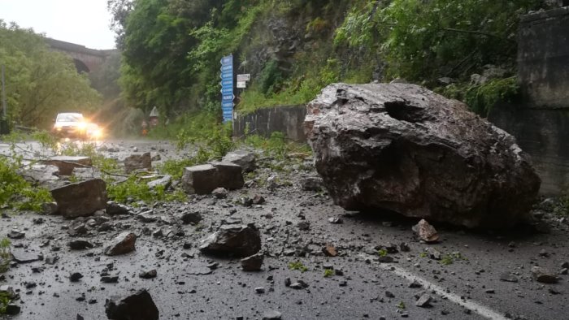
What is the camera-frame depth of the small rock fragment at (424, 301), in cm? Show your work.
Opposite edges: (416, 300), (431, 300)
Actual size across the view: about 11.0 cm
Size in the image = 431 - 416 = 15 px
Focal length: about 520 px
Distance from the camera = focal length * actual size / size in the image = 520 * 11.0 / 15 = 381.3 cm
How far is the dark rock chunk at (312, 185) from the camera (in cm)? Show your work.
Opposite edges: (299, 183), (322, 184)
Actual size across the view: about 34.6 cm
Size in the image = sqrt((322 - 299)^2 + (184 - 183)^2) = 23 px
Distance from the camera = focal length * actual size / size in the image = 520 * 34.6 / 23 = 782.3 cm
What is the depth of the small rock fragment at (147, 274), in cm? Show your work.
Opposite edges: (138, 274), (157, 273)
Actual size across the view: about 15.3 cm
Size in the image = sqrt((157 - 138)^2 + (274 - 273)^2) = 19 px
Distance from the camera = focal length * actual size / size in the image = 520 * 15.3 / 19 = 418.7 cm
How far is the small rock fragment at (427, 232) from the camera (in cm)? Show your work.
Opposite edges: (418, 221), (437, 241)
Actual size across the view: about 28.3 cm
Size in the image = sqrt((437 - 418)^2 + (241 - 221)^2) = 28 px
Distance from the camera = focal length * actual size / size in the image = 520 * 28.3 / 28 = 525.6 cm
